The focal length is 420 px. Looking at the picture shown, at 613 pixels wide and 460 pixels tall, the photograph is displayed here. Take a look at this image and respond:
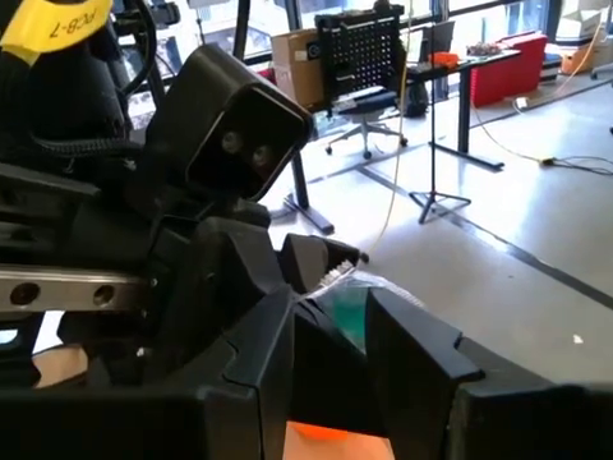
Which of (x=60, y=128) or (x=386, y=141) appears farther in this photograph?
(x=386, y=141)

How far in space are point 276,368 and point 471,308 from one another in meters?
1.987

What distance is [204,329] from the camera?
0.122m

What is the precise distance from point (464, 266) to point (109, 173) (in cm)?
218.8

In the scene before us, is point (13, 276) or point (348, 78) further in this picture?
point (348, 78)

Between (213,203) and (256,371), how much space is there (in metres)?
0.107

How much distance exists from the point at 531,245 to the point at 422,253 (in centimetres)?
56.6

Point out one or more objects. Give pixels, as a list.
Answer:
- teal candy (349,314)

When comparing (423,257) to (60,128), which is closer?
(60,128)

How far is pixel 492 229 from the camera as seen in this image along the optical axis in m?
2.408

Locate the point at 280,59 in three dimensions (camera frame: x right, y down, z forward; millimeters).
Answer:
(-151, -975, 2363)

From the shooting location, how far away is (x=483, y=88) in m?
4.206

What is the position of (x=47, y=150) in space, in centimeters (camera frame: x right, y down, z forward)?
(-10.0, -3.1, 15.7)

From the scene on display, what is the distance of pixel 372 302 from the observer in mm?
95

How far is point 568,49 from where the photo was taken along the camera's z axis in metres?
4.802

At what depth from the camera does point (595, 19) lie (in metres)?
4.613

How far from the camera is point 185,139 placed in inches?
6.04

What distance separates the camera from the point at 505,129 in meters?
3.699
